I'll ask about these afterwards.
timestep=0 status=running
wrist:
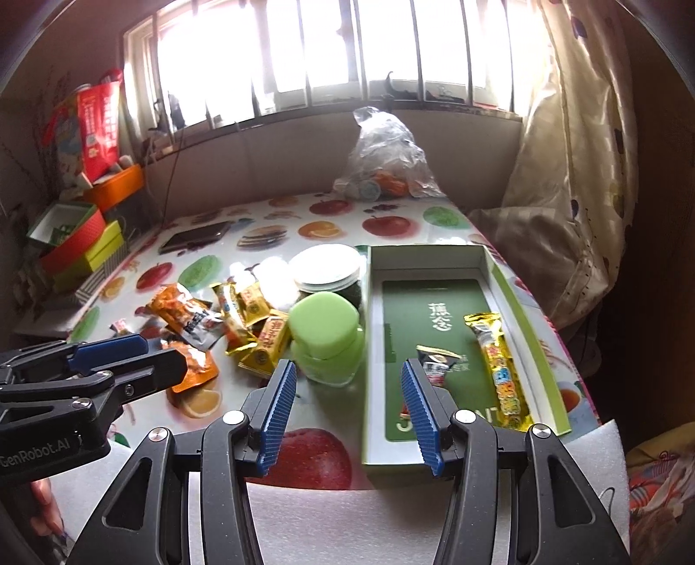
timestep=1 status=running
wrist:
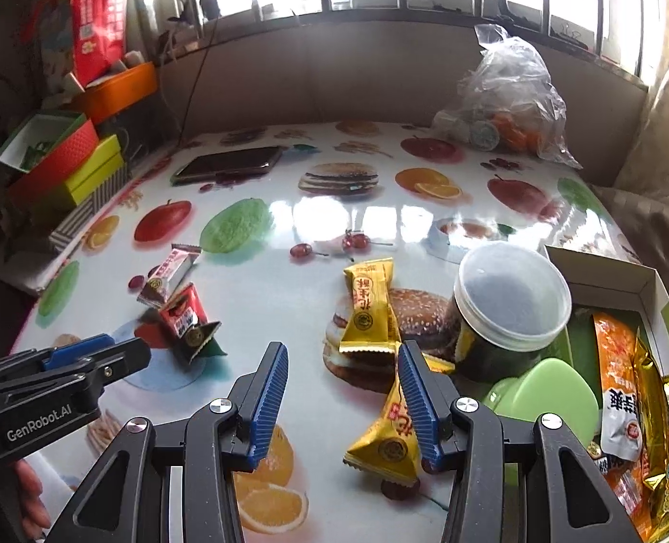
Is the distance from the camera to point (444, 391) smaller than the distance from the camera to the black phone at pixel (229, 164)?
yes
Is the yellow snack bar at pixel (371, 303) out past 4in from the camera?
yes
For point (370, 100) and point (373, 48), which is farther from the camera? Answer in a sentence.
I think point (370, 100).
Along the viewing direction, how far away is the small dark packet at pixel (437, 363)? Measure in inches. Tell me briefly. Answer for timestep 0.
7.7in, roughly.
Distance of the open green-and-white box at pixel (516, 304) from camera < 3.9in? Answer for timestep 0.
no
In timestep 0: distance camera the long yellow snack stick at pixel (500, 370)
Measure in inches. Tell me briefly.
Roughly 7.2in.
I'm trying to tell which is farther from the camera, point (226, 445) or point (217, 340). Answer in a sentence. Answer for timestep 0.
Point (217, 340) is farther.
